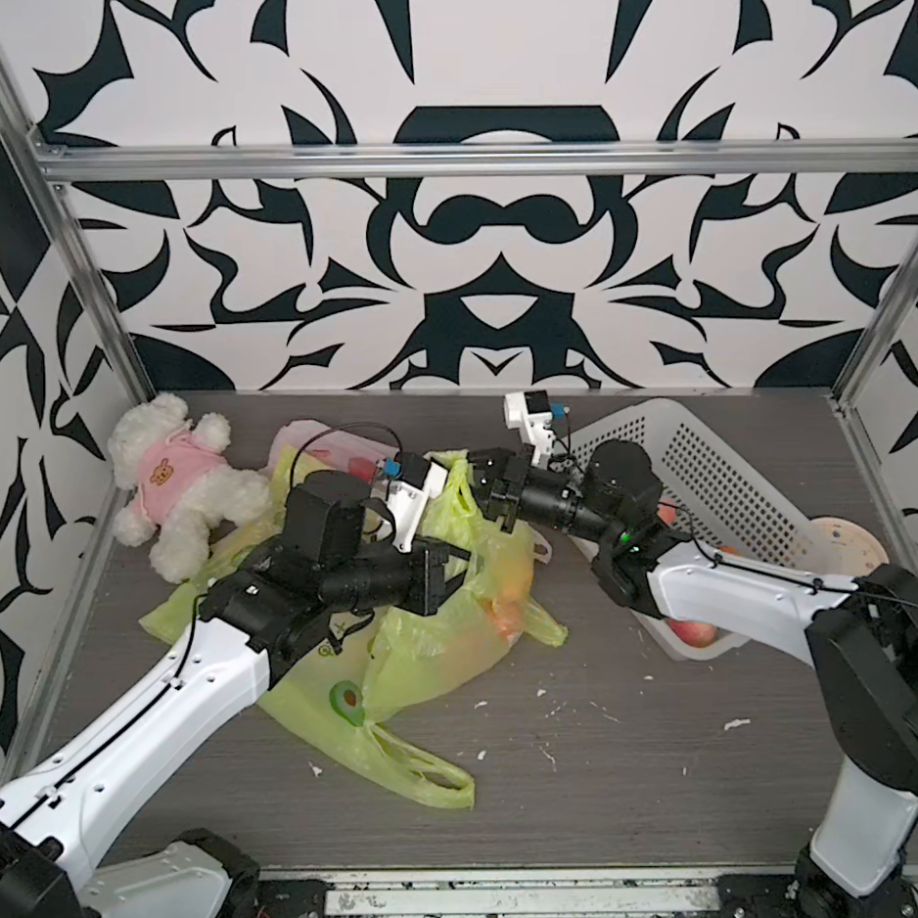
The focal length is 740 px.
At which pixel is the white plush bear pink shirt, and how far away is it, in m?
(180, 475), 1.004 m
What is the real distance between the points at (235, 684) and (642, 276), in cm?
84.7
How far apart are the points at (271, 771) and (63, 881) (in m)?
0.474
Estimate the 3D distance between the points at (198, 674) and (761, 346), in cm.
101.9
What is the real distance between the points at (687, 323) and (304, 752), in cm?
83.8
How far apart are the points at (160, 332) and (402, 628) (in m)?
0.712
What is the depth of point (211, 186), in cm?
98.7
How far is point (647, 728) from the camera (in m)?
0.889
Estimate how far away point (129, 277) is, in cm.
108.9
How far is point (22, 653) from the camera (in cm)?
94.9
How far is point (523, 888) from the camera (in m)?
0.784
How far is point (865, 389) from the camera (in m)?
1.232
